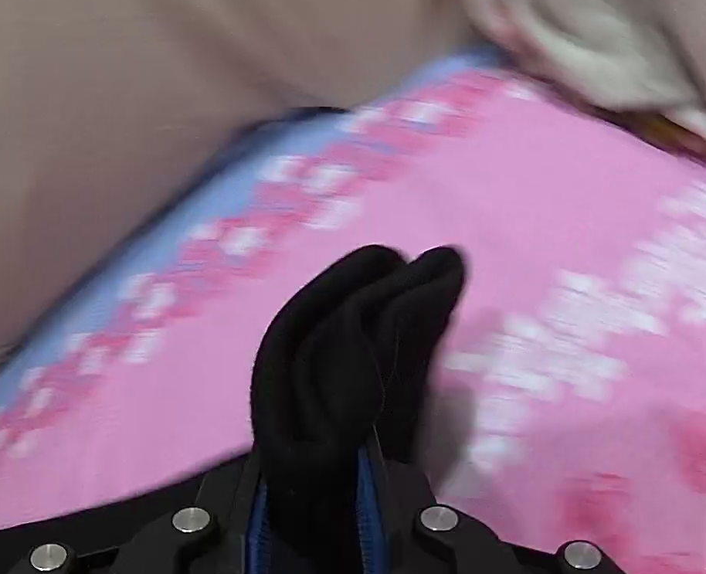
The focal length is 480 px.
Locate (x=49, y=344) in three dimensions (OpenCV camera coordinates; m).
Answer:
(-0.389, 0.071, 0.521)

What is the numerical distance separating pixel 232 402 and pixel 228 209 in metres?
0.247

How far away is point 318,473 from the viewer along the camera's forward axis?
10.1 cm

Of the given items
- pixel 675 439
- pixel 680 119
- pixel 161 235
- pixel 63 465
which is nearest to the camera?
pixel 675 439

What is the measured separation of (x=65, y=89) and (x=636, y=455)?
484 mm

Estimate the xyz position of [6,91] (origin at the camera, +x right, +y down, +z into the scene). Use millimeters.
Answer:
(-305, -181, 316)

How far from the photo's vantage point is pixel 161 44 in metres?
0.368

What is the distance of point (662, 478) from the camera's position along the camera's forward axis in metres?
0.149

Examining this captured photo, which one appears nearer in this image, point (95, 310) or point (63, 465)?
point (63, 465)

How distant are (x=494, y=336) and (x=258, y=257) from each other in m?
0.233

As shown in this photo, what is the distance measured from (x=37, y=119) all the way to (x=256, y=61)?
0.706 ft

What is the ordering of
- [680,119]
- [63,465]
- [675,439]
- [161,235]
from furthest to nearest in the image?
1. [161,235]
2. [63,465]
3. [680,119]
4. [675,439]

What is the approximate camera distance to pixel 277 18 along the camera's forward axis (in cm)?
38.2

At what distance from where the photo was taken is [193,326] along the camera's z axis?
38.4 centimetres

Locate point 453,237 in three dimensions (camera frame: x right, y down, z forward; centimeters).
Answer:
(6.6, -3.3, 30.7)

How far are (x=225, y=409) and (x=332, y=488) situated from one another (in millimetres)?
210

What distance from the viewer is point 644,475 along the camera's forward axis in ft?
0.504

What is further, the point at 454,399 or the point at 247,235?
the point at 247,235

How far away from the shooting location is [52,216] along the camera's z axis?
412 millimetres

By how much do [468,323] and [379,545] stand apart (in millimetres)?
192

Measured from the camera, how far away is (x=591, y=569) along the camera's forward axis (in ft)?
0.203

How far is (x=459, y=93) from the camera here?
0.425m

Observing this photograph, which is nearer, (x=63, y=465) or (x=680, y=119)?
(x=680, y=119)
